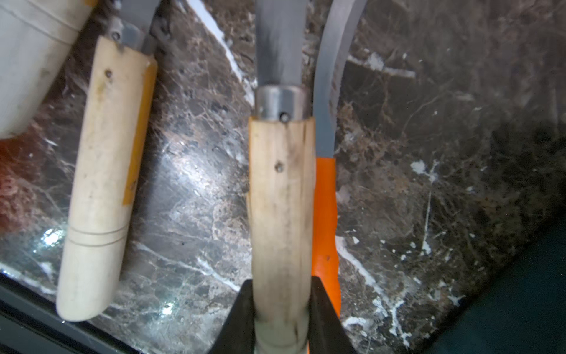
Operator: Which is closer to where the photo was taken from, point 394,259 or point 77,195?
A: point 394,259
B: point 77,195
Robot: B
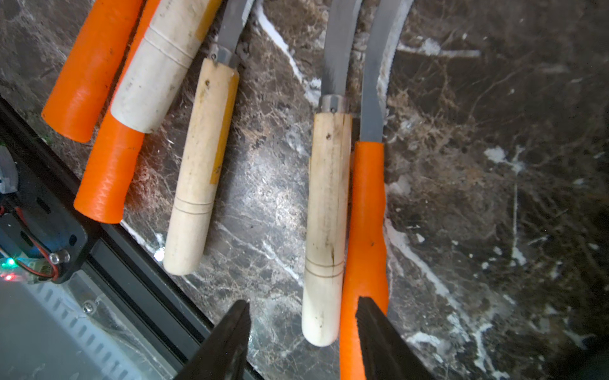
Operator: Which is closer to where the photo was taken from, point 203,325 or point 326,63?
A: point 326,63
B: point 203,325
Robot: A
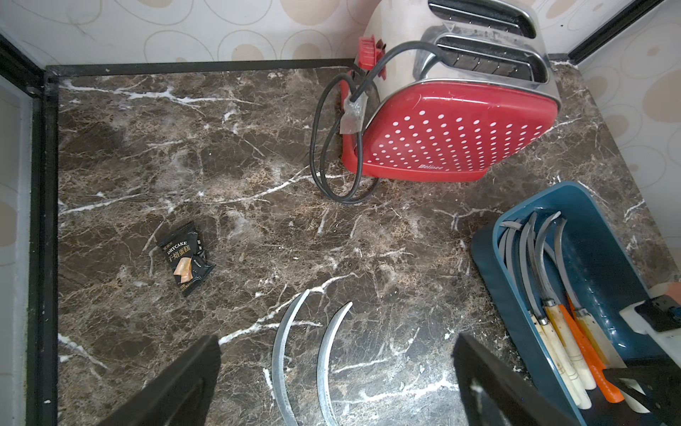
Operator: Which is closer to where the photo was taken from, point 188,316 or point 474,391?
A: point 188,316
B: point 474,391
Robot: B
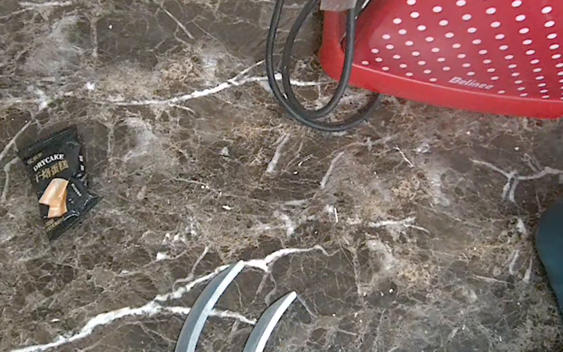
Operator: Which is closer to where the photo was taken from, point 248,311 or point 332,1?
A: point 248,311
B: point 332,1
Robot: B
